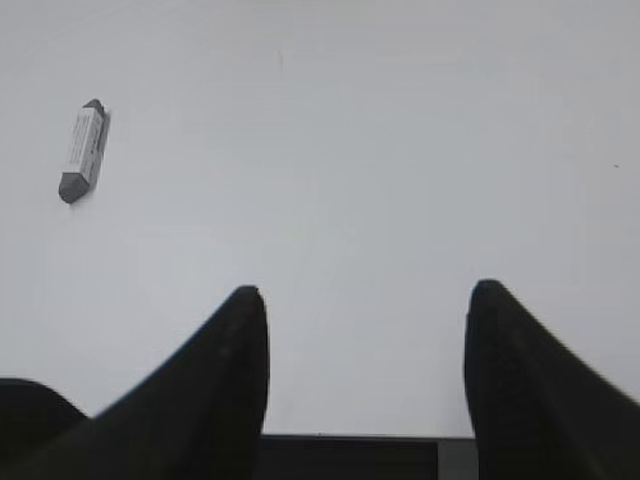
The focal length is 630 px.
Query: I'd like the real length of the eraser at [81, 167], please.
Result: ~6.3 centimeters
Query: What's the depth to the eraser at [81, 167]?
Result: ~35.4 centimeters
